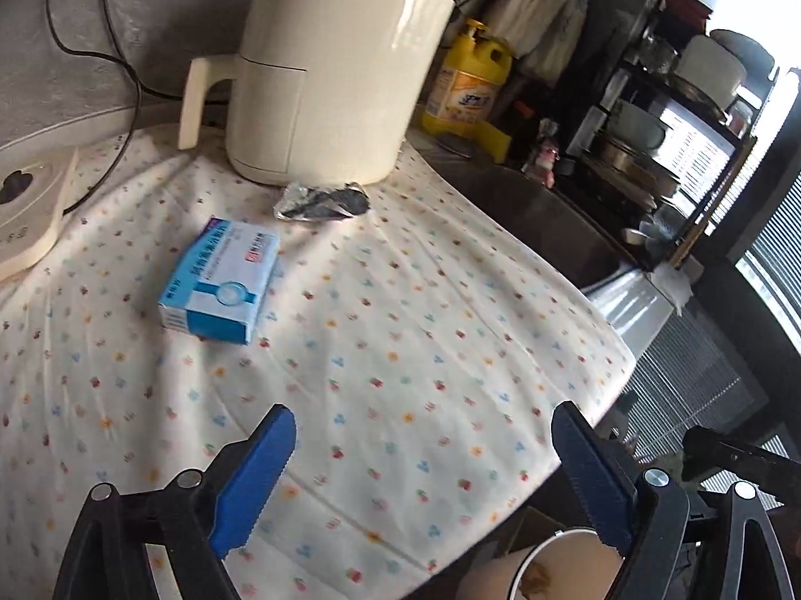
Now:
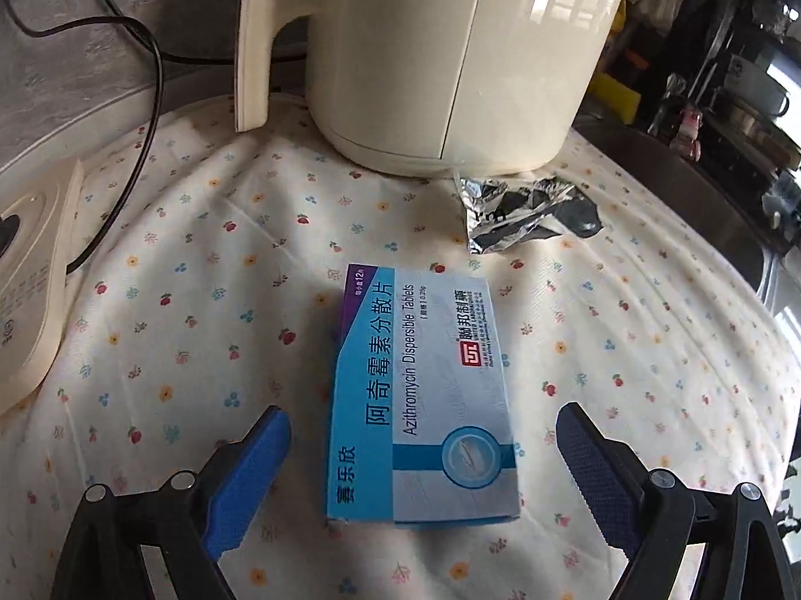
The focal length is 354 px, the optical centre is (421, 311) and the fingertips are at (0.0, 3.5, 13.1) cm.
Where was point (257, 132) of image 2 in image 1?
[190, 151]
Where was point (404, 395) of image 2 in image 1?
[211, 266]
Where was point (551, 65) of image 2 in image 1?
[363, 113]
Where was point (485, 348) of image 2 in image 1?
[261, 256]
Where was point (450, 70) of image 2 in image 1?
[288, 119]
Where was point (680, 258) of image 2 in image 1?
[472, 245]
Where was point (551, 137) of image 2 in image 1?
[376, 163]
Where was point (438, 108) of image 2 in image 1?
[281, 141]
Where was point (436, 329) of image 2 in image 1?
[239, 245]
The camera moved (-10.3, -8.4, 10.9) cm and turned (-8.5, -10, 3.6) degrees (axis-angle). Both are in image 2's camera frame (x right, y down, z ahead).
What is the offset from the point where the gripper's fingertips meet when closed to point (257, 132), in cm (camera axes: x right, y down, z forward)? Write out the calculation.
Same point in image 1: (190, 151)
Lens distortion: too large to triangulate
Depth by eye ~ 23.0 cm
Right of the camera ~ -12.9 cm
Down from the camera ~ -14.1 cm
From the fingertips = (right, down, depth) - fingertips = (-12.9, -14.1, 23.0) - (0.0, 3.5, 13.1) = (-12.9, -17.6, 9.9) cm
Would closing now pinch that exact spot? no
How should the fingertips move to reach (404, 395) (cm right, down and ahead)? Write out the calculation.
Same point in image 1: (211, 266)
Lens distortion: noticeable, but triangulation still works here
Without the rotation = (211, 266) rotated by (8.5, 10, -3.6) degrees = (279, 228)
Parallax in y = 228 - 395 = -167 px
Pixels from centre = 228 - 311 = -83 px
Depth = (focal length * move down - pixels from centre * move ahead) / parallax = (354 * (-8.4) - (-83) * 10.9) / (-167) = (-2973.6 - (-904.7)) / (-167) = -2068.9 / (-167) = 12.4 cm
Right of the camera = (x - centre x) * depth / focal length = (404 - 421) * 12.4 / 354 = -0.6 cm
Down from the camera = (y - centre y) * depth / focal length = (395 - 311) * 12.4 / 354 = 2.9 cm
From the fingertips = (right, down, depth) - fingertips = (-0.6, 2.9, 12.4) - (0.0, 3.5, 13.1) = (-0.6, -0.6, -0.7) cm
Would closing now pinch that exact spot? yes
